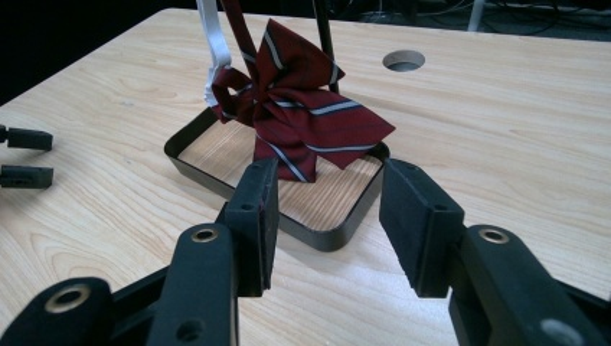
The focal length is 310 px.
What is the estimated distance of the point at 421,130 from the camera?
296mm

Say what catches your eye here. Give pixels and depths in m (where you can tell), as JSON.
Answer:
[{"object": "tray", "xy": [327, 238], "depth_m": 0.215}, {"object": "white hook", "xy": [213, 46], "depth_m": 0.216}, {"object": "bow tie", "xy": [303, 114]}]

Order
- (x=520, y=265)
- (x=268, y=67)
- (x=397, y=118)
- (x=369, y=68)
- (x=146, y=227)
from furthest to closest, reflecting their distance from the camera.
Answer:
(x=369, y=68)
(x=397, y=118)
(x=146, y=227)
(x=268, y=67)
(x=520, y=265)

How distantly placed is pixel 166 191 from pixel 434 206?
0.284 meters

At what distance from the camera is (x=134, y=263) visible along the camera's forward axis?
25.6cm

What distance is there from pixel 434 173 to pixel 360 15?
181.9cm

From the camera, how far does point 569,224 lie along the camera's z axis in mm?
214

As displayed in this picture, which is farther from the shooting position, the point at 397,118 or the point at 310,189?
the point at 397,118

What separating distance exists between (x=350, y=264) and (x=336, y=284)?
0.058 feet

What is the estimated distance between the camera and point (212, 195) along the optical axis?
28.9 cm

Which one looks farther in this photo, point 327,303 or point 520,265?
point 327,303

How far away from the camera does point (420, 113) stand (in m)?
0.313

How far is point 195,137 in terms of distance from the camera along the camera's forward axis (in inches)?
12.97

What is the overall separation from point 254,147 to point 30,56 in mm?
847

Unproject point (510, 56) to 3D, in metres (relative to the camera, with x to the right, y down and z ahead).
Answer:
(0.230, -0.129, 0.347)

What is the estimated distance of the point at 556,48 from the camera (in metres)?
0.344

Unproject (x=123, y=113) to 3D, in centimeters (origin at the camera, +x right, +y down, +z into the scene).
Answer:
(-24.2, -7.9, 41.5)

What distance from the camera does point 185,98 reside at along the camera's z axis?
41.0cm
